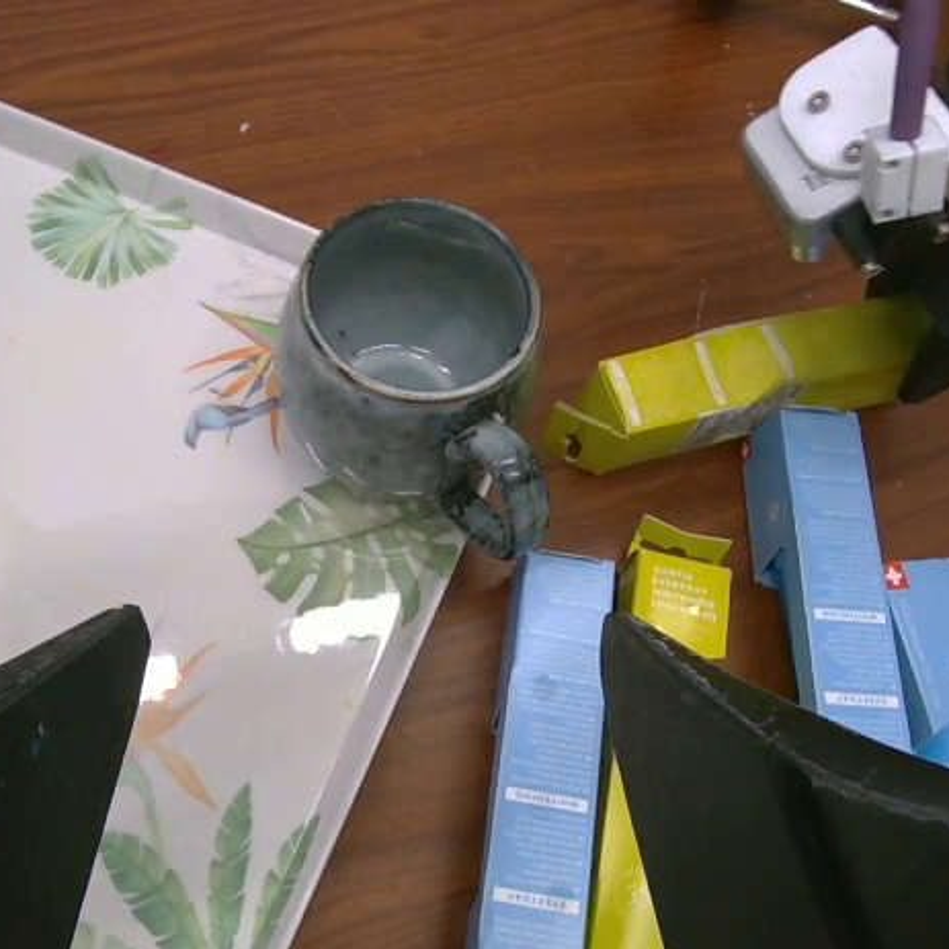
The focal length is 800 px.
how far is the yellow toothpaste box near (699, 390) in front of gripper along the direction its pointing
15.1 centimeters

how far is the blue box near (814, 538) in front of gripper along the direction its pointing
10.7 centimeters

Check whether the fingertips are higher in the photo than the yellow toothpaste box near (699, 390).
no

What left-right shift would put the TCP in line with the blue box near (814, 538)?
right by 16.0 centimeters

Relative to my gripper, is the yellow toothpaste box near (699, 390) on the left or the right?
right

